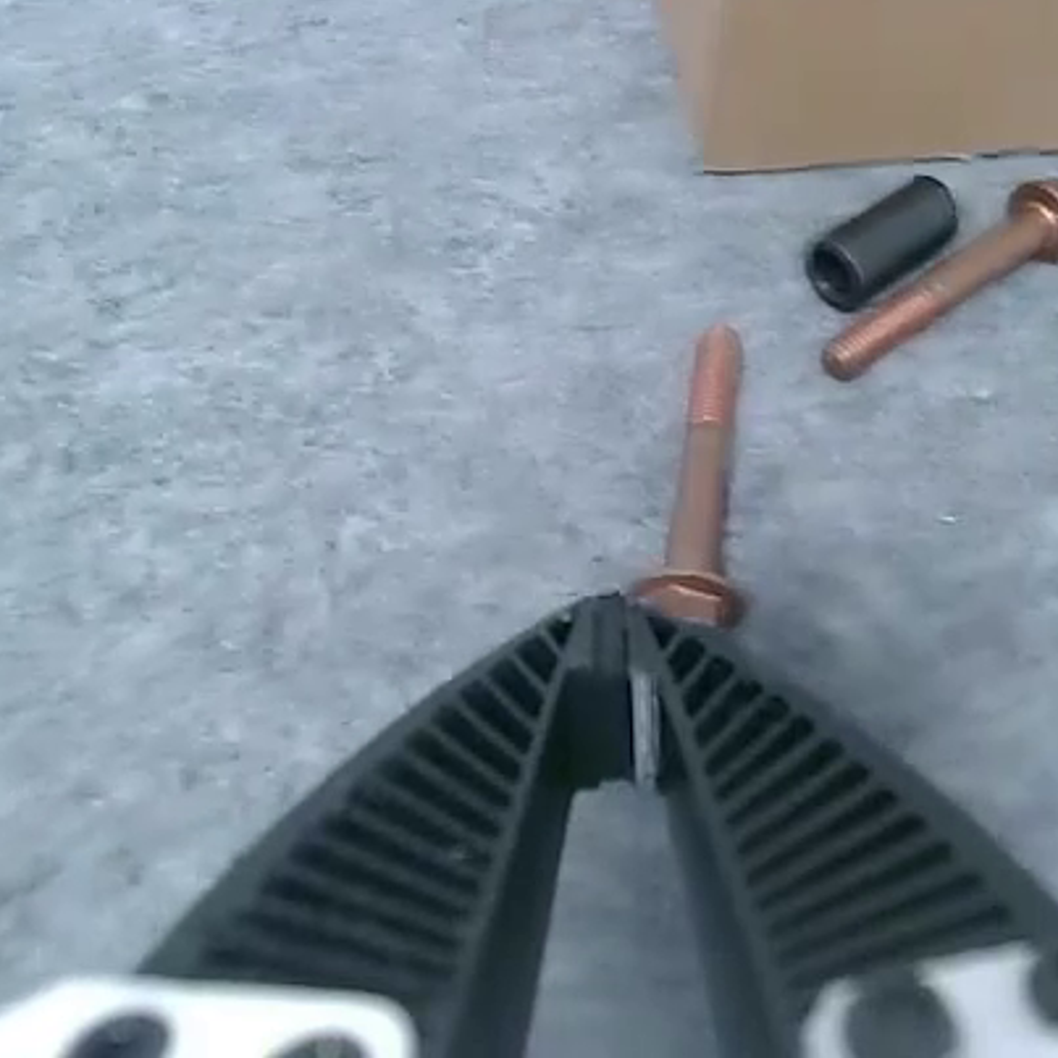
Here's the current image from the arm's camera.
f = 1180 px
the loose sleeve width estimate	0.018 m
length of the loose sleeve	0.037 m
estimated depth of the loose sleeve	0.258 m
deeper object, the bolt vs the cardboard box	the cardboard box
